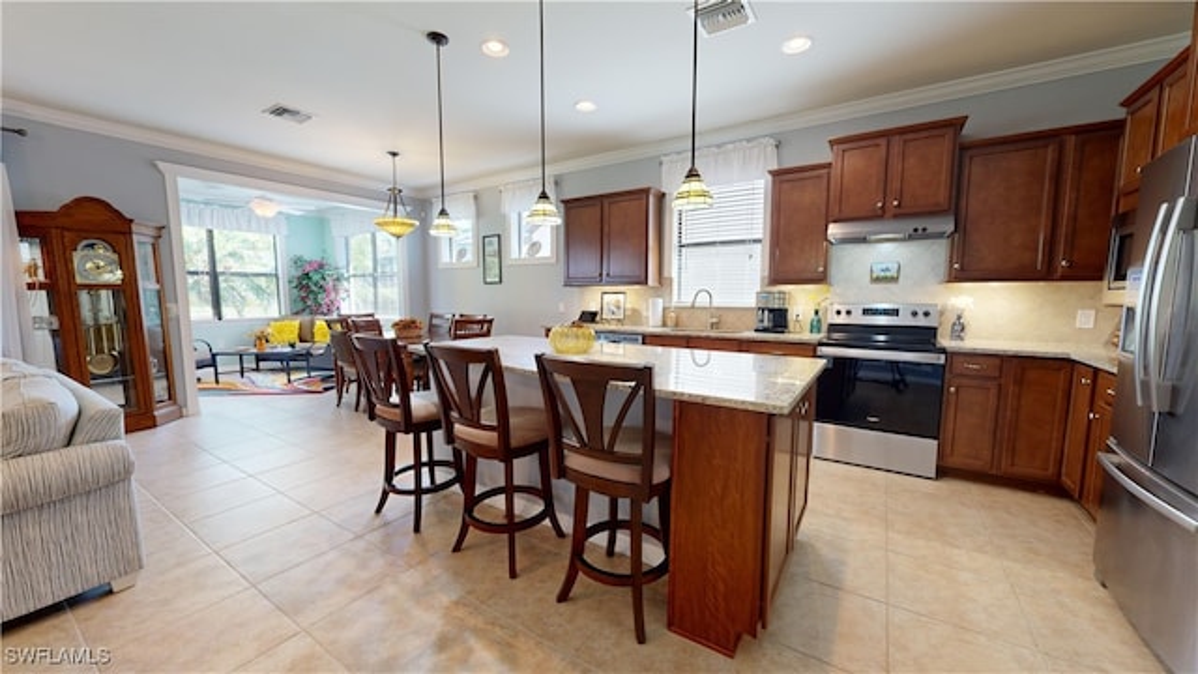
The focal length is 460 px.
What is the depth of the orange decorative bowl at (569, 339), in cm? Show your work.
Edges: (547, 338), (596, 338)
True span: about 24.1 cm
Apparent span = 596 - 547 = 49 px
Distance = focal length * true span / apparent span = 460 * 24.1 / 49 = 226.2 cm
